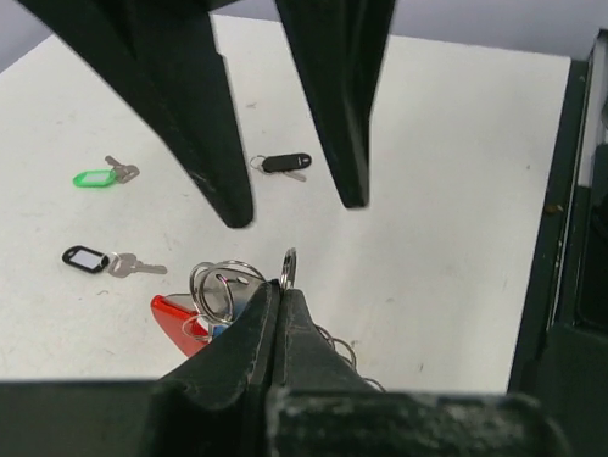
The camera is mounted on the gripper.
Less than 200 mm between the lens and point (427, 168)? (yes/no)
no
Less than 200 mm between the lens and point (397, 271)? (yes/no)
no
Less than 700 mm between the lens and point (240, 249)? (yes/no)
yes
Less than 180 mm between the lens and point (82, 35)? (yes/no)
yes
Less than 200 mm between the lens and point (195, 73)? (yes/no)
yes
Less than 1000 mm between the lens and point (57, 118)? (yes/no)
yes
